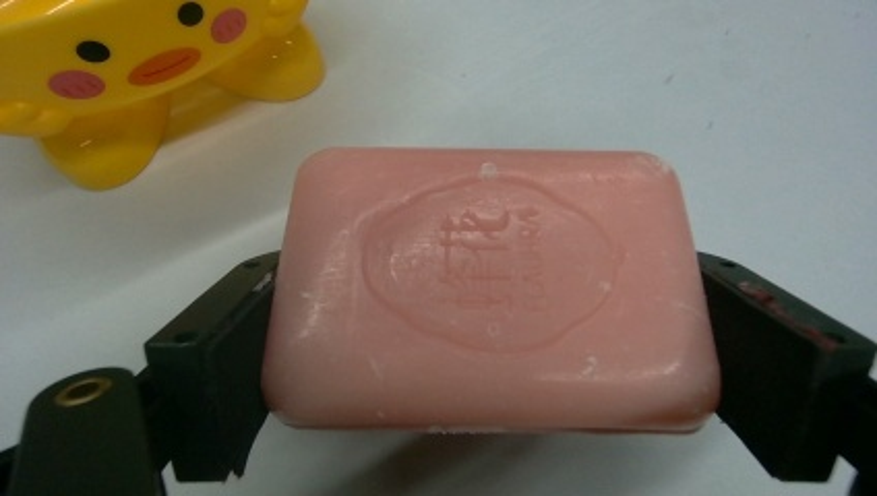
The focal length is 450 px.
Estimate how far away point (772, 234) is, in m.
0.13
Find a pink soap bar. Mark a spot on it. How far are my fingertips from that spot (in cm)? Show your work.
Where the fingertips would meet: at (479, 273), depth ~ 11.2 cm
Pink soap bar: at (491, 304), depth ~ 6.8 cm
Ahead = object depth - fingertip depth = 6.8 - 11.2 = -4.4 cm
Right of the fingertips ~ -0.2 cm
Down from the fingertips ~ 0.2 cm
Distance = sqrt(ahead**2 + right**2 + down**2) = sqrt((-4.4)**2 + (-0.2)**2 + 0.2**2) = 4.4 cm
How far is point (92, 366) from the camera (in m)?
0.11
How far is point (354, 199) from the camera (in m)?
0.07
